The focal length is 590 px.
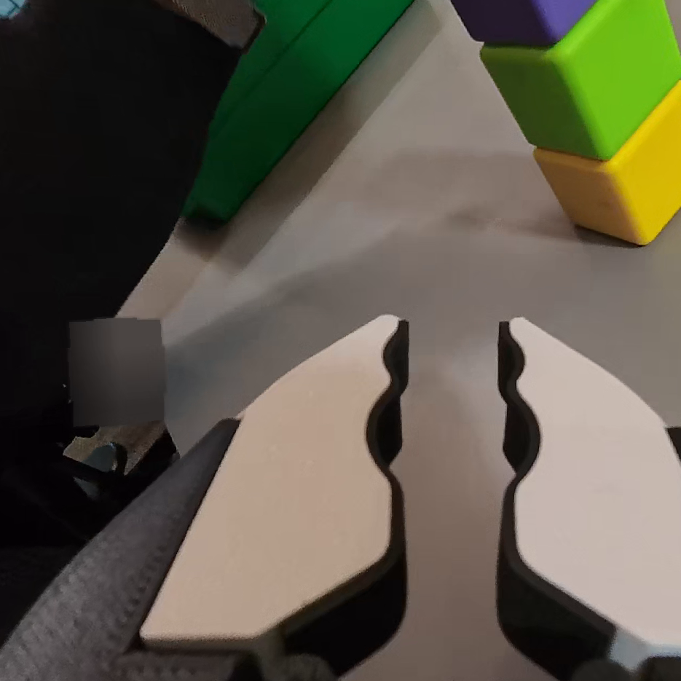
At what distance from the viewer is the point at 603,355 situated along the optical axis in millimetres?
189

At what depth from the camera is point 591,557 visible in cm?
6.8

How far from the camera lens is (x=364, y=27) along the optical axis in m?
0.491

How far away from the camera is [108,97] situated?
0.282m

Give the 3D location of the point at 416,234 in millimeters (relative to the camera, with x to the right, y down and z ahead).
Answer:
(45, -55, 307)

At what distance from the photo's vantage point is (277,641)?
0.066m

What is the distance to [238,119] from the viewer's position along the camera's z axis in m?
0.460

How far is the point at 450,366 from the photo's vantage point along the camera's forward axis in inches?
9.34

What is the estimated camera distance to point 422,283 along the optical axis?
28.1 centimetres

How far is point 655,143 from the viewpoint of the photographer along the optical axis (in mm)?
178

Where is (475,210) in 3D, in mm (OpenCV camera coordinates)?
(71, -65, 285)
